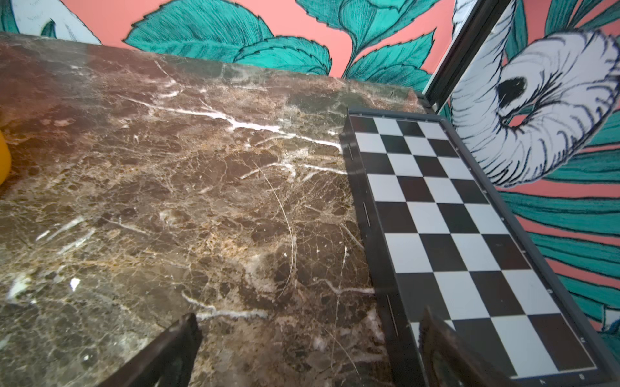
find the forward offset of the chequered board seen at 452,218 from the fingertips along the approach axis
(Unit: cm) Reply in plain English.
To be level with the chequered board seen at 452,218, the gripper must still advance 9.1 cm.

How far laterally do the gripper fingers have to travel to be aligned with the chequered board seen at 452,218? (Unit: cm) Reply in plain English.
The lateral offset of the chequered board seen at 452,218 from the gripper fingertips is 11.9 cm to the right.

